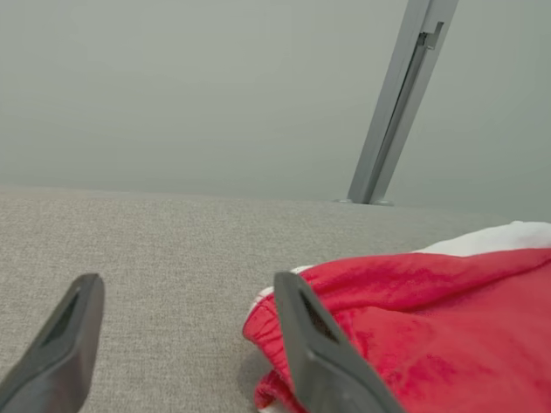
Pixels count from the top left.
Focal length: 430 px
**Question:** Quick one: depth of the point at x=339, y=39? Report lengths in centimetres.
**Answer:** about 64.8 centimetres

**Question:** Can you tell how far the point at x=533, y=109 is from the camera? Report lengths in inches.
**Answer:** about 29.7 inches

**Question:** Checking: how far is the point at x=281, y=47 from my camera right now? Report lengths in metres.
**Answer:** about 0.634 metres

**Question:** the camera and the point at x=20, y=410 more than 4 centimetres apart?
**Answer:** yes

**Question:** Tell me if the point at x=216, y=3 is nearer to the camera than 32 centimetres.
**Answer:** no

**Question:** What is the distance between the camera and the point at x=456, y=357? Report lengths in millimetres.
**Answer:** about 170 millimetres

